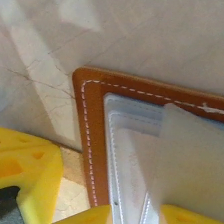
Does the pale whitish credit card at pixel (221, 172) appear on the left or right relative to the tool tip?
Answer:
right
